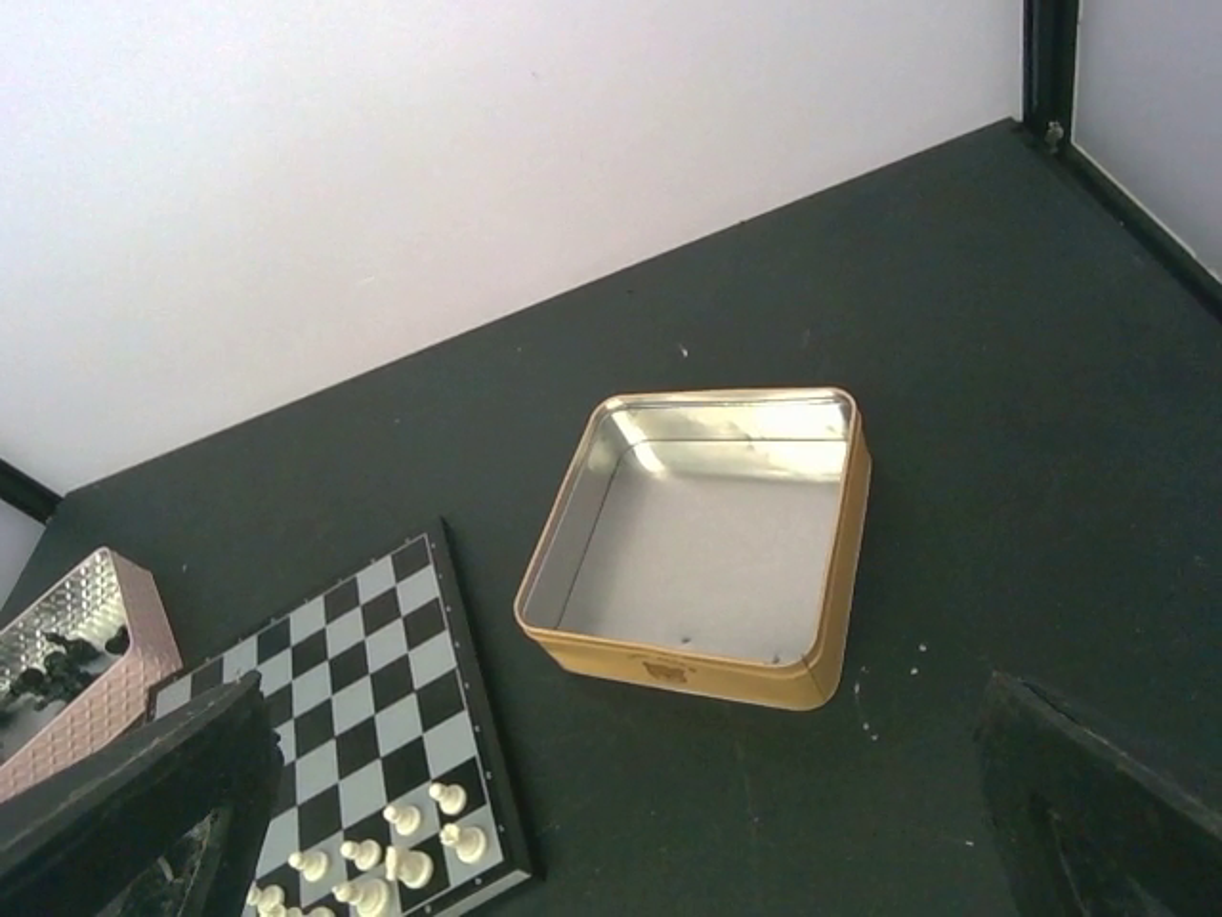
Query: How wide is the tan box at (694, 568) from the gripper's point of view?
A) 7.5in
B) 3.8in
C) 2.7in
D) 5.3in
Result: A) 7.5in
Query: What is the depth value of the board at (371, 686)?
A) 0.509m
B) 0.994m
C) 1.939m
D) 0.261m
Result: A) 0.509m
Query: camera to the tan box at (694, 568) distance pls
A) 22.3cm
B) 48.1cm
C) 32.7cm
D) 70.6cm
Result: B) 48.1cm
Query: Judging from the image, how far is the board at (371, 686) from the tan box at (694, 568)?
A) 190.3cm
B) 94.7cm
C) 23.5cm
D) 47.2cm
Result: C) 23.5cm
